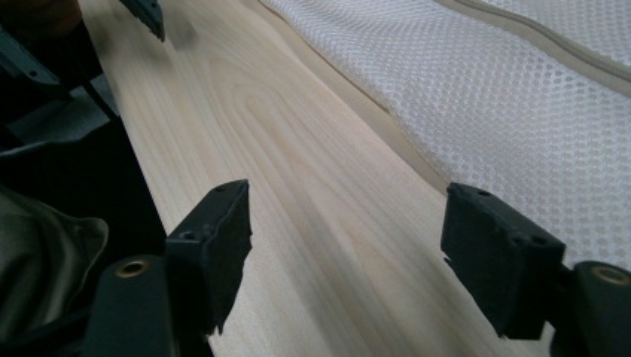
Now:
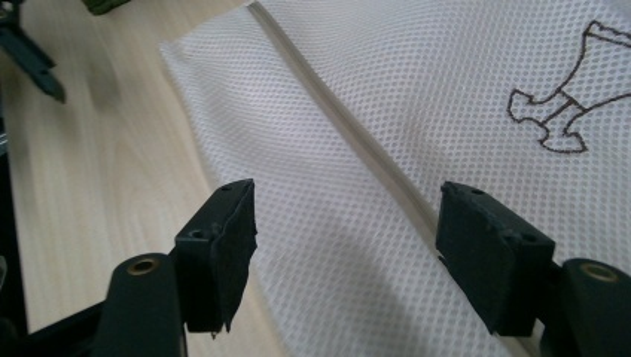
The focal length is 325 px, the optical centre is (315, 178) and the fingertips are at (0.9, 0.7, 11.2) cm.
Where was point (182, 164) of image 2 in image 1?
[279, 60]
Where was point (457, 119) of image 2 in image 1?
out of view
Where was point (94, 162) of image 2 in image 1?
[192, 76]
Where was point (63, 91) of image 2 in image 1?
[162, 29]
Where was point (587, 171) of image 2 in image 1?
out of view
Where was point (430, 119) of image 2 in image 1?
out of view
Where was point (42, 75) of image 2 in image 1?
[152, 7]
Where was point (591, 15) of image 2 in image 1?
out of view
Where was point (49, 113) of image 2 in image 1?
[141, 52]
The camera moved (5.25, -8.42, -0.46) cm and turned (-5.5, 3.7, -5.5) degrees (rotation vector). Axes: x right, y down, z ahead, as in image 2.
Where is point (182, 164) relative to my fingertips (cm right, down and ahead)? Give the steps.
Match in image 1: (279, 60)
Lens distortion: small
Without the rotation = (279, 60) rotated by (5.5, -3.7, 5.5) degrees = (269, 18)
Parallax in y = 18 - 164 = -146 px
Pixels from centre = 18 - 178 = -160 px
Depth = (focal length · move down - pixels from centre · move ahead) / parallax = (325 · (-8.42) - (-160) · (-0.46)) / (-146) = (-2736.5 - 73.6) / (-146) = -2810.1 / (-146) = 19.2 cm
Right of the camera = (x - centre x) · depth / focal length = (182 - 315) · 19.2 / 325 = -7.9 cm
Down from the camera = (y - centre y) · depth / focal length = (164 - 178) · 19.2 / 325 = -0.8 cm
Offset = (right, down, depth) - fingertips = (-7.9, -0.8, 19.2) - (0.9, 0.7, 11.2) = (-8.8, -1.5, 8.0) cm
Would the fingertips close on that exact spot? no
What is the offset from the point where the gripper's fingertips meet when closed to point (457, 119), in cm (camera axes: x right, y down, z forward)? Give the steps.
Match in image 1: out of view, so can't triangulate
Estimated depth ≈ 17.7 cm
Right of the camera = (x - centre x) · depth / focal length = (457 - 315) · 17.7 / 325 = 7.7 cm
Down from the camera = (y - centre y) · depth / focal length = (119 - 178) · 17.7 / 325 = -3.2 cm
Offset = (right, down, depth) - fingertips = (7.7, -3.2, 17.7) - (0.9, 0.7, 11.2) = (6.8, -3.9, 6.5) cm
Would the fingertips close on that exact spot? no
